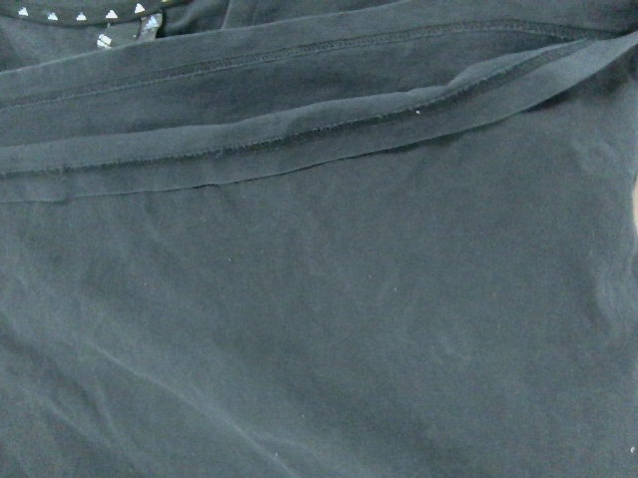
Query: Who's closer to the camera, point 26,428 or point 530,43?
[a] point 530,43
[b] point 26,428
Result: [a] point 530,43
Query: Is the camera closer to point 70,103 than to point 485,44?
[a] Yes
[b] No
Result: [b] No
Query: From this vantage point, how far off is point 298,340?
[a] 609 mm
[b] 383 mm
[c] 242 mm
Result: [c] 242 mm
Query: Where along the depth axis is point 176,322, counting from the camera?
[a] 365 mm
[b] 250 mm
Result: [b] 250 mm
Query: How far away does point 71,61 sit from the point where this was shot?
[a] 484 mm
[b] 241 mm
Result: [b] 241 mm
